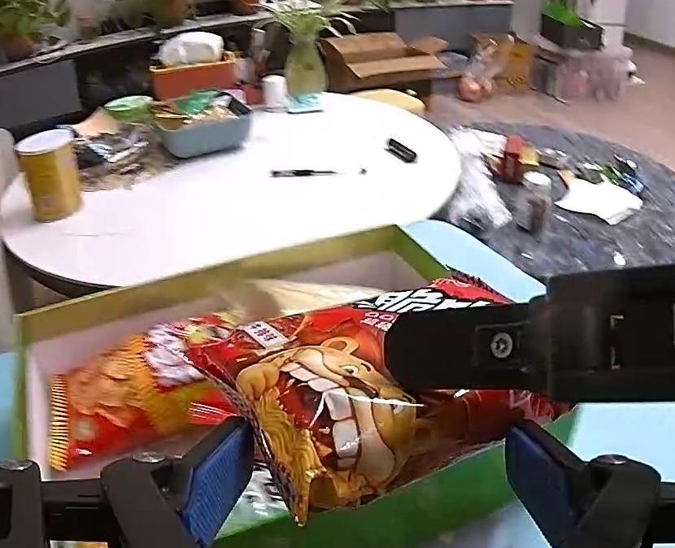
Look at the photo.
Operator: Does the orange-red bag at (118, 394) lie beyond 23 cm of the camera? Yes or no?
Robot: yes
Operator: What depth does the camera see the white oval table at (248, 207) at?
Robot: Somewhere near 81.9 cm.
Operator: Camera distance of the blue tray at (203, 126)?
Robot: That's 95.9 cm.
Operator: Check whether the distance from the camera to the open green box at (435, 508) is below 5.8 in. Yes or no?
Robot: no
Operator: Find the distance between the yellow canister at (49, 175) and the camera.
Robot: Looks like 78.6 cm.
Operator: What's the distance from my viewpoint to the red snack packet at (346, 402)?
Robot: Roughly 13.2 cm.
